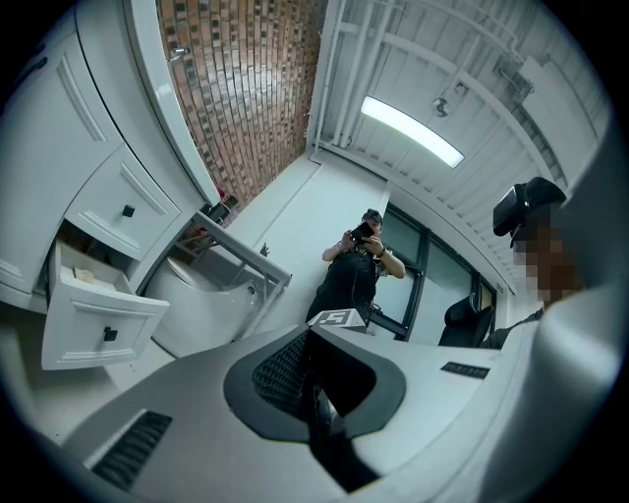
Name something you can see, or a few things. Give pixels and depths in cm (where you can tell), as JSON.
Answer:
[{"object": "lit ceiling strip light", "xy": [412, 130], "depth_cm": 113.8}, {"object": "brick wall", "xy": [246, 87]}]

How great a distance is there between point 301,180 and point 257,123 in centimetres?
82.1

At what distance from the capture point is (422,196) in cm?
171.7

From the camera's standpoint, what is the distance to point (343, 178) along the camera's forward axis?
1770 millimetres

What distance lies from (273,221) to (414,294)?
70.66 inches

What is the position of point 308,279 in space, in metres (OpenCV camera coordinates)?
(-0.048, 0.273, 1.290)

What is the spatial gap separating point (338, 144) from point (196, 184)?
6.579 ft

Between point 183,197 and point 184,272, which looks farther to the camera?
point 184,272

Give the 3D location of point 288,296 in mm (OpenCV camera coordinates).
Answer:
(-212, 403, 1211)

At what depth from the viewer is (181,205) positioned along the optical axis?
368mm

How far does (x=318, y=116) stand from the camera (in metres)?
1.467

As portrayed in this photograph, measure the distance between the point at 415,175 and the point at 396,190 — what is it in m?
0.329

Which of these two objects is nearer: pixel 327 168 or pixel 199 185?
pixel 199 185

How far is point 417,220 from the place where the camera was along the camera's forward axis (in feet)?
6.625

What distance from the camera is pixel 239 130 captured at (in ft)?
2.720

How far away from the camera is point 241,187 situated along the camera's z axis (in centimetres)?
120.6

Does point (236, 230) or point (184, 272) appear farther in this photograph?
point (236, 230)

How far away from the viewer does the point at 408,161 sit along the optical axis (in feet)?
5.085
